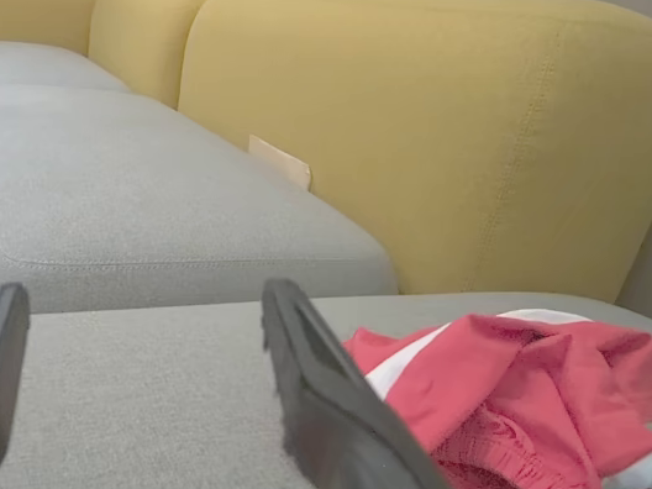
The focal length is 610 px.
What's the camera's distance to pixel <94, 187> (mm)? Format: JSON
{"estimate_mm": 748}
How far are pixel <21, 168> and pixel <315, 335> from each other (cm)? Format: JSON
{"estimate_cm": 81.8}
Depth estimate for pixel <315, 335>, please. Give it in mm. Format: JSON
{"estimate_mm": 94}
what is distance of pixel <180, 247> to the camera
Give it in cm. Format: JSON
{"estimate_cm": 69.1}
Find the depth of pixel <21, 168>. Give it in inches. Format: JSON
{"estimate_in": 30.9}
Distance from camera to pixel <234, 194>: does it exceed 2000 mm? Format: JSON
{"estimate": false}
